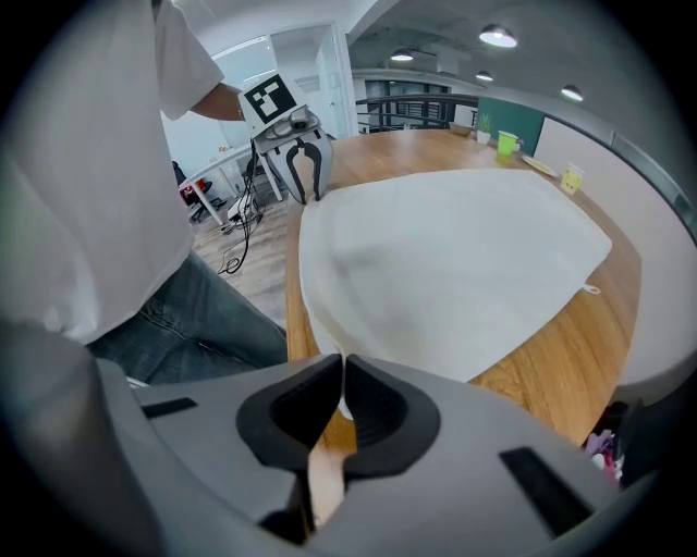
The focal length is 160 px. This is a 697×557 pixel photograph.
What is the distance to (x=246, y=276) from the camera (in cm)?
124.4

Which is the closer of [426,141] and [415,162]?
[415,162]

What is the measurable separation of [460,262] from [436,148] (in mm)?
471

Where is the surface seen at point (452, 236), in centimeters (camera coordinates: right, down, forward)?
(13.0, -4.7, 17.8)

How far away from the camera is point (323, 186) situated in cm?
25.1

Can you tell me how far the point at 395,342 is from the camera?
0.408ft

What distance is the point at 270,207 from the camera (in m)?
1.848

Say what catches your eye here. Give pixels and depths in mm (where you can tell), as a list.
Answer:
- green cup (505,141)
- towel (448,272): 151 mm

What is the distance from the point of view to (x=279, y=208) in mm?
1787

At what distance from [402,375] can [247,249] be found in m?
1.710

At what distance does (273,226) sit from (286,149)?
154.7 cm

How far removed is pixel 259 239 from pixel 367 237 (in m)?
1.598

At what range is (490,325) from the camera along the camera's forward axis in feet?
0.372

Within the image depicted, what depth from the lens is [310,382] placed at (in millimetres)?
73

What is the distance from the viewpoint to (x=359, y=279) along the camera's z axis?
16.1cm

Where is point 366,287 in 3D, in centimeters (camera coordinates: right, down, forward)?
(1.9, 1.2, 15.5)

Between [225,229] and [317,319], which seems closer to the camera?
[317,319]
